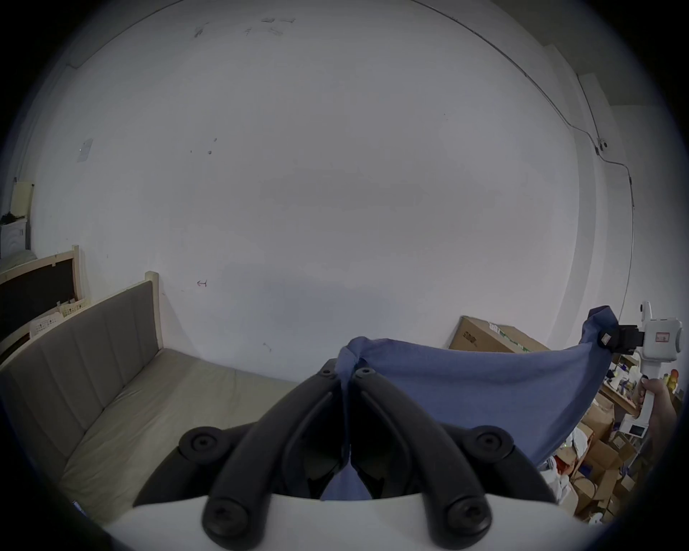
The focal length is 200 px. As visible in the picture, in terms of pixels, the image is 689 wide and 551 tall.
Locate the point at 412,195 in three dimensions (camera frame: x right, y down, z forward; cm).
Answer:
(28.1, -33.7, 78.0)

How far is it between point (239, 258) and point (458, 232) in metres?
0.96

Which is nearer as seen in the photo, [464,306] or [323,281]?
[323,281]

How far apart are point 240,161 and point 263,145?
0.11m

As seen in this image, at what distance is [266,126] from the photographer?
0.63 meters

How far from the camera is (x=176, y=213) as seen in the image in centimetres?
64.9

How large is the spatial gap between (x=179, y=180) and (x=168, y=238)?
0.26 metres

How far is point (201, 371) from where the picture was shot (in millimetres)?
714

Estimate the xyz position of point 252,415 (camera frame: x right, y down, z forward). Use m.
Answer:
(-0.351, 0.534, 0.610)

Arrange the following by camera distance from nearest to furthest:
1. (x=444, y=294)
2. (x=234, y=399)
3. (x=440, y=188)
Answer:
(x=234, y=399)
(x=440, y=188)
(x=444, y=294)

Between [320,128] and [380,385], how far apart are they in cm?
87.0

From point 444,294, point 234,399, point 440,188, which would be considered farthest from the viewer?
point 444,294

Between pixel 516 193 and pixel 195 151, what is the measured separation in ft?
5.44

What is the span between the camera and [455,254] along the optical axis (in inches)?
34.28

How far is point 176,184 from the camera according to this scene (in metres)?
0.62

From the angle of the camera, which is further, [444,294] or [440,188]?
[444,294]

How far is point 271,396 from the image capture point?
0.75 metres

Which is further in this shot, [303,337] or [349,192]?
[303,337]

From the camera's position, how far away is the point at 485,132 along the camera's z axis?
747 mm

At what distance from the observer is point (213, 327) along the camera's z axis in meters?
0.78

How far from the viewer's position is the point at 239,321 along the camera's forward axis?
2.604 feet

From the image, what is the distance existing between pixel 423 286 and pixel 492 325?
1.758 ft

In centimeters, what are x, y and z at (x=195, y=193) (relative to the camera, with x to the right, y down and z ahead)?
(-61.4, -33.9, 64.8)
